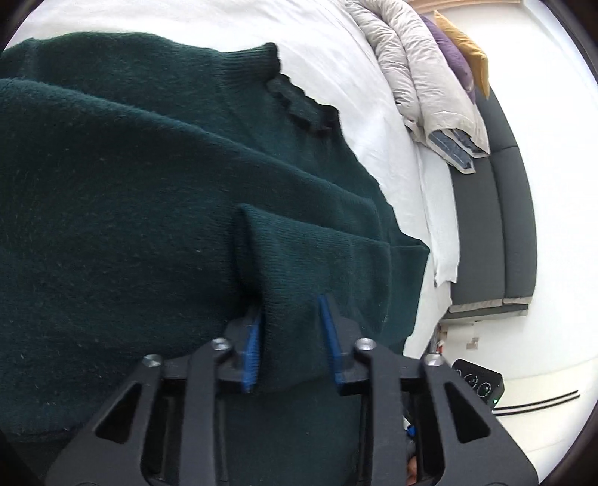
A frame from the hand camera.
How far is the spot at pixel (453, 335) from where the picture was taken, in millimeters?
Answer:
That's 1466mm.
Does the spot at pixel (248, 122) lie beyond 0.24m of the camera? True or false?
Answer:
False.
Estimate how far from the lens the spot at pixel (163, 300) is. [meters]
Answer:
I'd estimate 0.092m.
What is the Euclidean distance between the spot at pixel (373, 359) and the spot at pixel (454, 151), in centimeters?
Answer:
That's roughly 164.6cm.
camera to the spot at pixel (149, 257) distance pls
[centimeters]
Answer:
The spot at pixel (149, 257) sits about 8.7cm away.
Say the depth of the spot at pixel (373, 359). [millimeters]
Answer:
I'd say 69mm.
